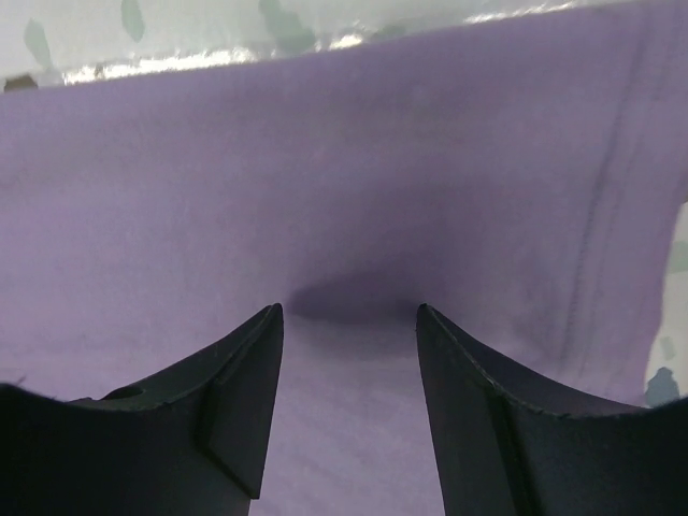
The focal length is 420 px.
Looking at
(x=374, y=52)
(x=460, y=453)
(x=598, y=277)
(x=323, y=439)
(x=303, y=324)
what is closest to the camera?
(x=460, y=453)

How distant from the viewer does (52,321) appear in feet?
0.60

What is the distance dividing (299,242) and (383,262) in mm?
31

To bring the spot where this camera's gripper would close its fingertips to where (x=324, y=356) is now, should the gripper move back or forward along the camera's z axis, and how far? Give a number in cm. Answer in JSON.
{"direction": "forward", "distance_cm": 2.4}

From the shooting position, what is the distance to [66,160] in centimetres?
15.1

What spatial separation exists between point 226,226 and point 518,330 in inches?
4.52

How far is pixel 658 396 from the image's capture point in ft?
0.53

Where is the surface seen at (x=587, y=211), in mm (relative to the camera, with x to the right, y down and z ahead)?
(76, -17, 136)

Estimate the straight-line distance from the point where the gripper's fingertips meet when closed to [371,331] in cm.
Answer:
2.0

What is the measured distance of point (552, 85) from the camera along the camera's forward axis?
122mm

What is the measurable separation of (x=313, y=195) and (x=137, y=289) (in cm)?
8.6

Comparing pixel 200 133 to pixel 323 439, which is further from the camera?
pixel 323 439

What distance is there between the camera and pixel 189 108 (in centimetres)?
13.8

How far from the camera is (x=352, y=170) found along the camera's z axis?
140 mm

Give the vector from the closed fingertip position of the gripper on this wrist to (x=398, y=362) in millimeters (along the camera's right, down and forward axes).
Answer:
(20, 21, 21)

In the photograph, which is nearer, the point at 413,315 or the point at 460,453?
the point at 460,453

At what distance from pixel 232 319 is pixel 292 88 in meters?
0.09

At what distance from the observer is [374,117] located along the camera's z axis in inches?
5.19

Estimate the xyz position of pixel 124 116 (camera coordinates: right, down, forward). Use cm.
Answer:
(-7.7, -5.0, 14.2)

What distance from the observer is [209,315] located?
0.17 m

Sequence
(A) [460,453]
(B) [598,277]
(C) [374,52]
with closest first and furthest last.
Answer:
1. (A) [460,453]
2. (C) [374,52]
3. (B) [598,277]

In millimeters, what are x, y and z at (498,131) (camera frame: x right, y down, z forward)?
(45, -41, 129)

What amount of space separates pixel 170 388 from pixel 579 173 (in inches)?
5.05

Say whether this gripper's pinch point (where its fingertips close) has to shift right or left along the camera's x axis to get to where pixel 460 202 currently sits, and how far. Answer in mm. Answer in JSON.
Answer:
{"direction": "right", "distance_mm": 37}

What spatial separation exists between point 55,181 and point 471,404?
6.41 inches

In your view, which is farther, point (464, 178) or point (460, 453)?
point (464, 178)

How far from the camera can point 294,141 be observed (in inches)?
5.44
